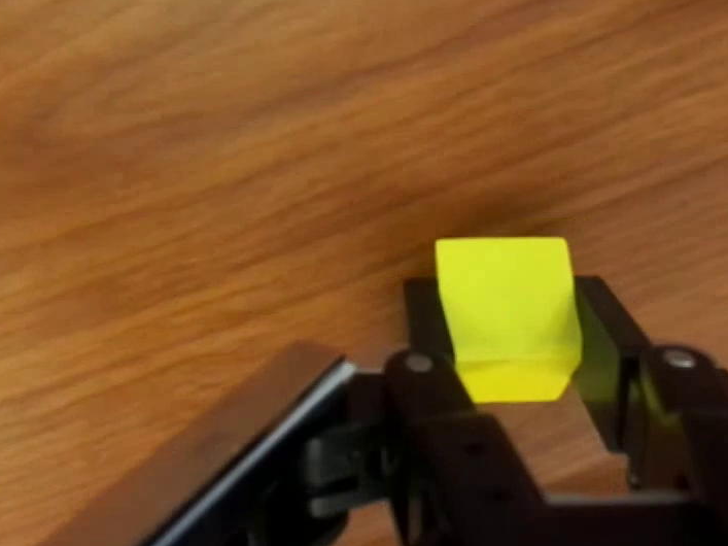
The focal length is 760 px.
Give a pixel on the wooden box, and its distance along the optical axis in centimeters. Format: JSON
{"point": null, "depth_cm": null}
If you measured straight from the yellow block at <511, 307> to the surface at <671, 268> with a ruler, what would you get (centimeters)? Format: JSON
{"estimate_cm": 5}
